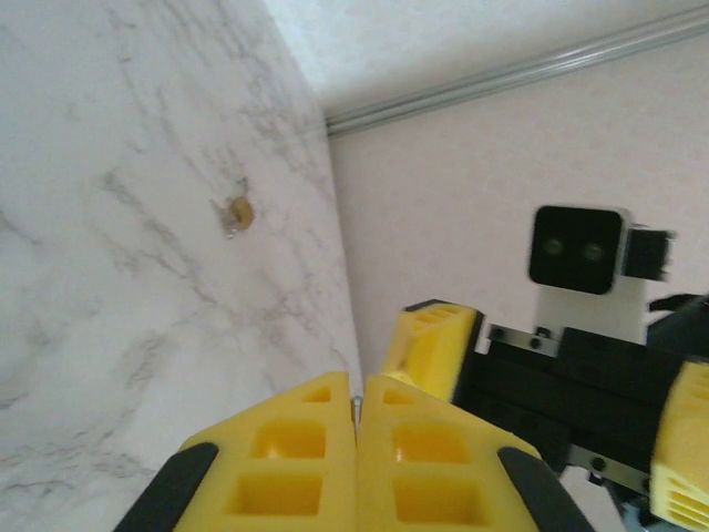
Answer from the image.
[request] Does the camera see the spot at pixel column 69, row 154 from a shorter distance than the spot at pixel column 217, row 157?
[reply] yep
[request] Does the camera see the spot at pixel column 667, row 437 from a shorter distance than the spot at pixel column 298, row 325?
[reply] yep
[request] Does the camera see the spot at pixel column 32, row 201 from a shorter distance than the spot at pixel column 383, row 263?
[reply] yep
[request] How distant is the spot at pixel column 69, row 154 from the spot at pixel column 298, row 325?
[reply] 31.4 cm
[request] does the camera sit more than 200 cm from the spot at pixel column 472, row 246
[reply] nope
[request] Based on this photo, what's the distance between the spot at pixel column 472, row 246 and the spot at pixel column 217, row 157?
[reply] 53.8 cm
